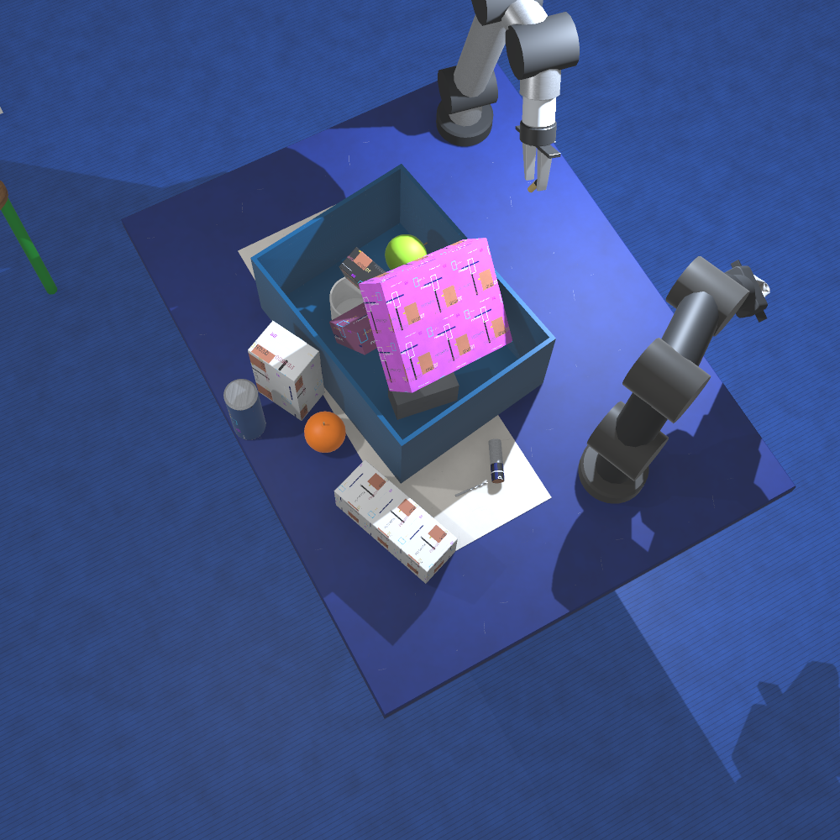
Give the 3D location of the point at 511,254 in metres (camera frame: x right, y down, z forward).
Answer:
(0.162, -0.293, 2.085)

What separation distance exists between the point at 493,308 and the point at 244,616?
1221mm

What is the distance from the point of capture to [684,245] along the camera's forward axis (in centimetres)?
316.8

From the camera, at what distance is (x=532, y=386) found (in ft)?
6.456

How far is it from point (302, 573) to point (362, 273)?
1.127 metres

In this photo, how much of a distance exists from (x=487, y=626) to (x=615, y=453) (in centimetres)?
33.5

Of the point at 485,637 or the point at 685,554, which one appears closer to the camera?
the point at 485,637

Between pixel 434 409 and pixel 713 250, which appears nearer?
pixel 434 409

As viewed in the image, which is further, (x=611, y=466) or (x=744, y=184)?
(x=744, y=184)

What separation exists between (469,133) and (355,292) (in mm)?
380

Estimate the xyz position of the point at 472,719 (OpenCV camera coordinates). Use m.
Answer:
(0.119, 0.681, 2.683)

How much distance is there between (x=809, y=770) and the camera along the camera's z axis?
2656 millimetres

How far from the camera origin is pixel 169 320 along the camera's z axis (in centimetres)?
304.9

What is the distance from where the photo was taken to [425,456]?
1884 mm

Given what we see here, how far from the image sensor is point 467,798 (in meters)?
2.617

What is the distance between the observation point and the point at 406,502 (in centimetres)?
183.1

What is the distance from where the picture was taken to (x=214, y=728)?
2.662 m
